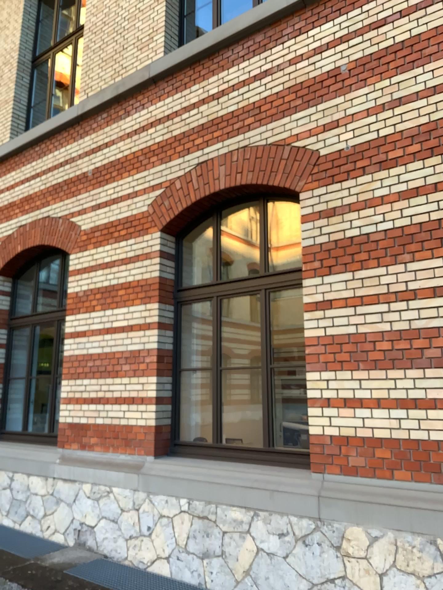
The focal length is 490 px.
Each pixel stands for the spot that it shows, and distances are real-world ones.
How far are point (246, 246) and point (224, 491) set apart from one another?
2.29m

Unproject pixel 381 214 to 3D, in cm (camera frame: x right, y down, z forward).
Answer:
(126, -59, 388)

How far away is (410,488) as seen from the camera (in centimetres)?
334

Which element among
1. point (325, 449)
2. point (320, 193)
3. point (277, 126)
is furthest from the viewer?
point (277, 126)

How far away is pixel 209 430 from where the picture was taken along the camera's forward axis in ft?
15.7

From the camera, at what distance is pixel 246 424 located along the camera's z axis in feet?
15.3

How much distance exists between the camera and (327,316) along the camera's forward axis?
158 inches

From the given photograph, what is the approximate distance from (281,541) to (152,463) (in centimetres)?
152

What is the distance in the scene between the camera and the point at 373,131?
4027 millimetres

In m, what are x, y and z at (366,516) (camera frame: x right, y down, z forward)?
(1.03, 1.61, 3.47)

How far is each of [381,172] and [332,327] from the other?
1.29 metres

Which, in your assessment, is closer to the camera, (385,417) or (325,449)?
(385,417)

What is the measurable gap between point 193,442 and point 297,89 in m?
3.53

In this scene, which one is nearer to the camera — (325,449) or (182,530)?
(325,449)

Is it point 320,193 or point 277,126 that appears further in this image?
point 277,126

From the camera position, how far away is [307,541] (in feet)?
12.1

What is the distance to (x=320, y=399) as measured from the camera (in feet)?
12.9

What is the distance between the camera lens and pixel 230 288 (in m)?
4.89

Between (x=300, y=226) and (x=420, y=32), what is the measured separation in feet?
5.82

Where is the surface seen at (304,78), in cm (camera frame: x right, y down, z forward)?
(78, -197, 460)

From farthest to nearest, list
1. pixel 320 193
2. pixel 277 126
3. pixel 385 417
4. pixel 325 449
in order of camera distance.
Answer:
pixel 277 126
pixel 320 193
pixel 325 449
pixel 385 417

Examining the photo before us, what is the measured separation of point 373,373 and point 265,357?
1.18 meters

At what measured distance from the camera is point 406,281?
3.66m
